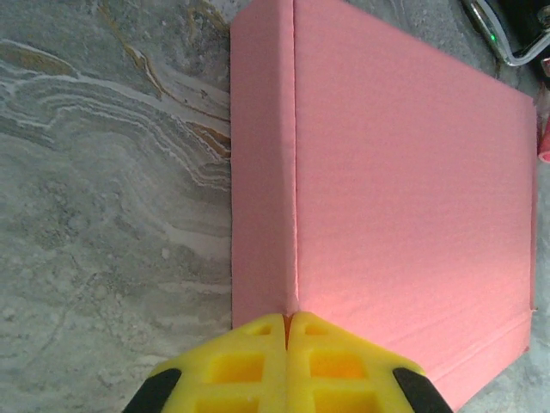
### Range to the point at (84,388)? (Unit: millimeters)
The point at (84,388) sits about 85 millimeters away.

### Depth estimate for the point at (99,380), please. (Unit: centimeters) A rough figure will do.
Roughly 9 centimeters from the viewpoint.

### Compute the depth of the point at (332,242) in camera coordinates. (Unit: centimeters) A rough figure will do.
That's 10 centimeters.

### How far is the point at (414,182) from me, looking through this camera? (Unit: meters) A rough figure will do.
0.13 meters, roughly.

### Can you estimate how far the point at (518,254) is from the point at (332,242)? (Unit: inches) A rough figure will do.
7 inches or so.

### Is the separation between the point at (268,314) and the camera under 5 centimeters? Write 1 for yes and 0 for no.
0

